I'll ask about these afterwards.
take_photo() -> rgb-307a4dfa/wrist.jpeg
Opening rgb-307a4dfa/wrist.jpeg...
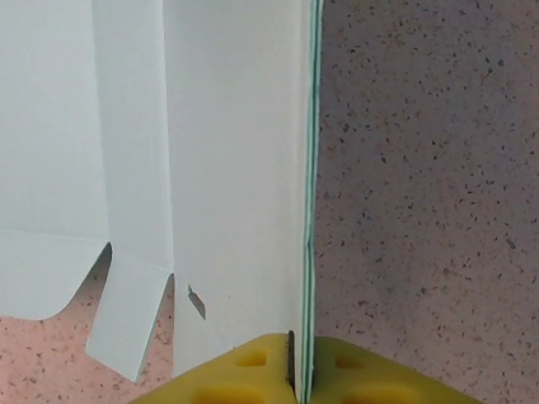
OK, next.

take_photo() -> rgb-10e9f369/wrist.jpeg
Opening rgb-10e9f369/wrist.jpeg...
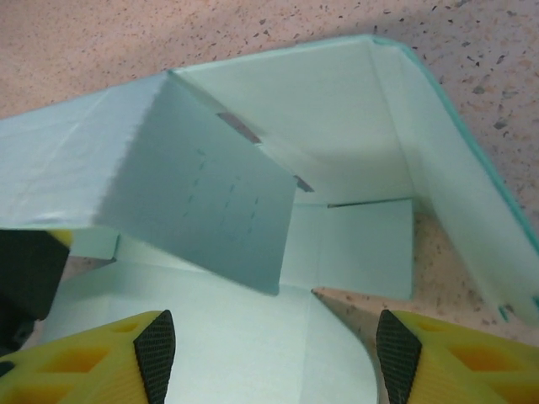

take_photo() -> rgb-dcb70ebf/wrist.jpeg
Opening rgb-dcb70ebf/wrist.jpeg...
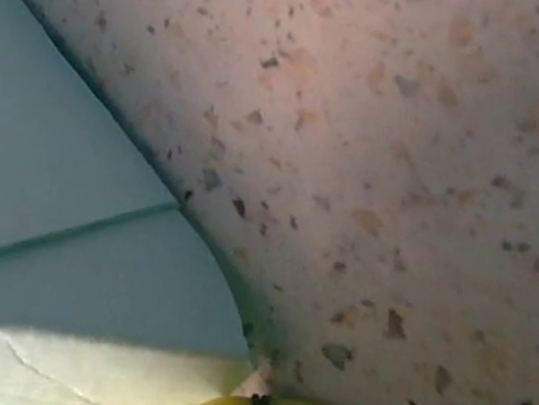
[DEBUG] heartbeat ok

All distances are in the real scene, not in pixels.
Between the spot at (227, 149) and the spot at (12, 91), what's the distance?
2.9 centimetres

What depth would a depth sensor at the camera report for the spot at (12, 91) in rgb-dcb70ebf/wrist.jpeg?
9.3 centimetres

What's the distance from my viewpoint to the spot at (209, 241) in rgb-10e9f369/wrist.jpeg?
7.4 centimetres

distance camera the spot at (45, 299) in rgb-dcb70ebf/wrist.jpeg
7.6 centimetres

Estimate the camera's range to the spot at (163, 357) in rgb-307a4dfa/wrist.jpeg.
26.6 centimetres

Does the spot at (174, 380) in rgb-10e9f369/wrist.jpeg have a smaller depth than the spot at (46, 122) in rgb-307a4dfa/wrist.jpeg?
yes

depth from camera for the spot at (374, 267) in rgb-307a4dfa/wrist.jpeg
27.9 centimetres

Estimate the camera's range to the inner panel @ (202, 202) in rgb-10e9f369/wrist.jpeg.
7.4 centimetres

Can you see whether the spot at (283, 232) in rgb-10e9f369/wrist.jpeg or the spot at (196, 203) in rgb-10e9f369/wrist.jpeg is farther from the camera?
the spot at (283, 232) in rgb-10e9f369/wrist.jpeg

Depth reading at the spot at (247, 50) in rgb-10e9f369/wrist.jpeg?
20.2 centimetres

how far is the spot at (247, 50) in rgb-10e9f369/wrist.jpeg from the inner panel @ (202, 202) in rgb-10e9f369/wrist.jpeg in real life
15.9 centimetres

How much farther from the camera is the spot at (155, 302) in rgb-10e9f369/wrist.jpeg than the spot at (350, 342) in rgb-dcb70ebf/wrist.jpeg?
11.0 centimetres

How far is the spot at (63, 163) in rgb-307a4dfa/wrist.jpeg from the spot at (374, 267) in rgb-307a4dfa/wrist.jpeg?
16.8 centimetres

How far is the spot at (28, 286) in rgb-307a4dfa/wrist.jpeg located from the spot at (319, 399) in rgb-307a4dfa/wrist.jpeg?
20.0 centimetres

